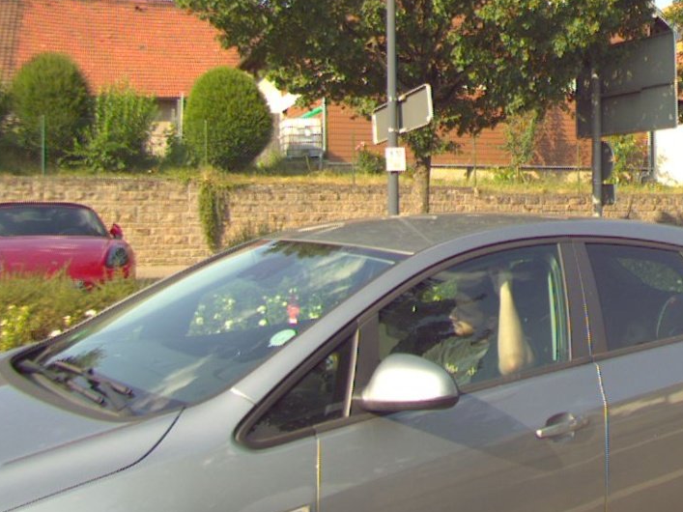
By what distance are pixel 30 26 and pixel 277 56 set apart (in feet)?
95.4

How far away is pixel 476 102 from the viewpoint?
14.6 m

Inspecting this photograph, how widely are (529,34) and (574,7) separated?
1.00 m

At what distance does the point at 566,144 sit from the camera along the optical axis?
27.8 metres

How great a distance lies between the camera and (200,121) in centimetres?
2313

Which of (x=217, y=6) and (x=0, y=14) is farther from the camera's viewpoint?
(x=0, y=14)

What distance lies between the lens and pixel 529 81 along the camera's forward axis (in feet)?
41.6

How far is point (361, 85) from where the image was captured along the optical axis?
51.9 feet

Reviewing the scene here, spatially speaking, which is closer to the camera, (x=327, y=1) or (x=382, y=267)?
(x=382, y=267)

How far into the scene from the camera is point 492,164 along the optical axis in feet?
89.1

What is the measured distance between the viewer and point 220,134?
23.1 metres

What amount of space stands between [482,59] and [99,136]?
1225cm

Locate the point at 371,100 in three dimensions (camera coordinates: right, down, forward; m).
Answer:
(0.44, -2.05, 13.27)

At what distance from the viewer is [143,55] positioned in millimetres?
41072

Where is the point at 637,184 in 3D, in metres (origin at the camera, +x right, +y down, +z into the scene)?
(8.49, -1.95, 26.56)

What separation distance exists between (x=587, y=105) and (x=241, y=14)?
5694mm

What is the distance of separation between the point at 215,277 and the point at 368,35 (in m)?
10.7

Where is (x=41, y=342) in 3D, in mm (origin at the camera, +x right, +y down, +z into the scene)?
(-1049, 294, 3727)

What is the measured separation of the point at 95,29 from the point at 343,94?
29280mm

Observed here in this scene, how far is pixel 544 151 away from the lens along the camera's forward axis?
27.7m

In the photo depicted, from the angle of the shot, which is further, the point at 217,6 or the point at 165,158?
the point at 165,158

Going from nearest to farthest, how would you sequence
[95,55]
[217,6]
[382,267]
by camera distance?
[382,267]
[217,6]
[95,55]

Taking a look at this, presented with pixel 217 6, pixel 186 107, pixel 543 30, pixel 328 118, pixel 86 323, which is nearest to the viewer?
pixel 86 323
